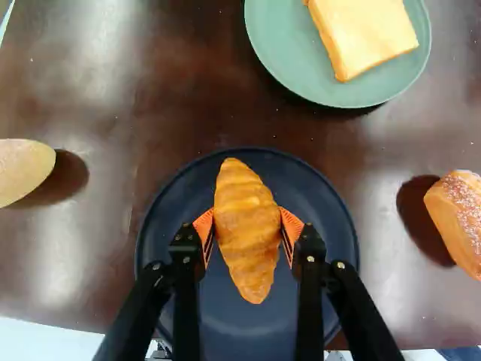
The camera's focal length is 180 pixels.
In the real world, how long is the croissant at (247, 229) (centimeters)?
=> I'd guess 13.1cm.
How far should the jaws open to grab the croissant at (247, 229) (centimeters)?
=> Approximately 5.8cm.
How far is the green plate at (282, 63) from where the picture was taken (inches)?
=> Roughly 9.2in from the viewpoint.
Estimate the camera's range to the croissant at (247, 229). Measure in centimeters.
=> Somewhere near 15.7cm.
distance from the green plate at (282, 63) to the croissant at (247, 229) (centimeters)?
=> The distance is about 21.8cm.
